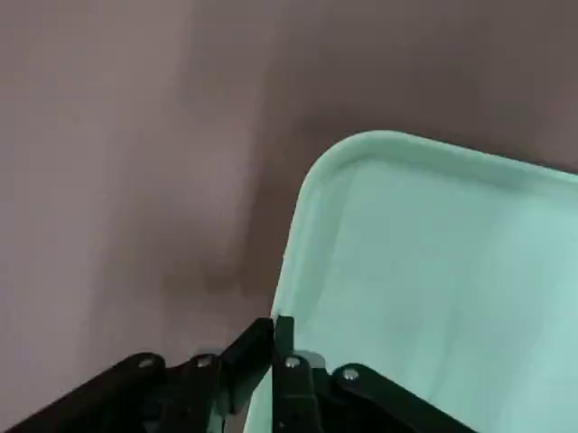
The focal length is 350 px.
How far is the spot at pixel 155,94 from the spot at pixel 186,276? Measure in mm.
roughly 83 mm
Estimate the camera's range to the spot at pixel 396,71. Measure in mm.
It's about 150 mm away.
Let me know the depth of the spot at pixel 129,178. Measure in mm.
Roughly 156 mm.
